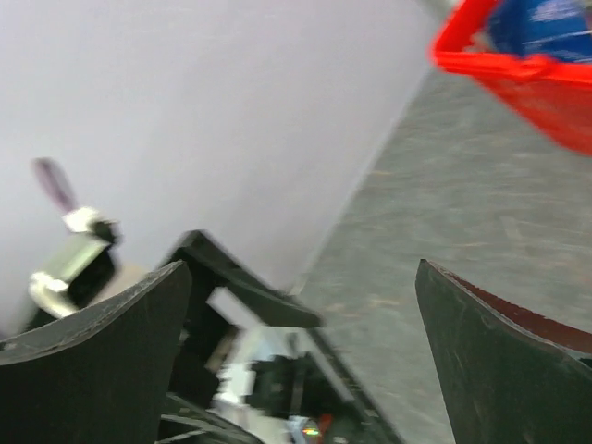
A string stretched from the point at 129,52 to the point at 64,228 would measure 32.9 cm.
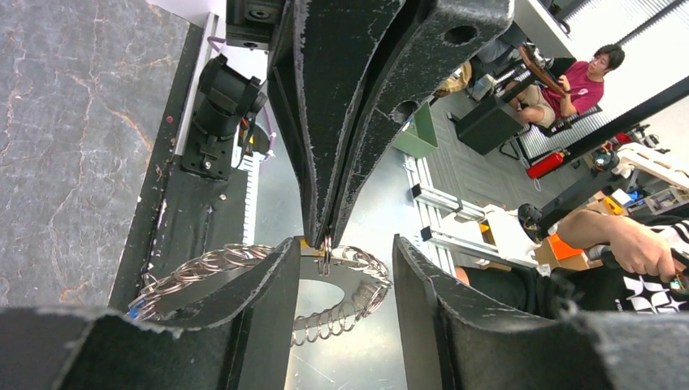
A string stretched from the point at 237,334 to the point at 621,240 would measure 90.5 cm.
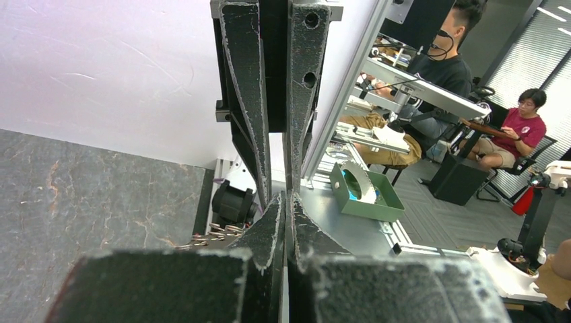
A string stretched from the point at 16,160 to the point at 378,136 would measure 135.4 cm.
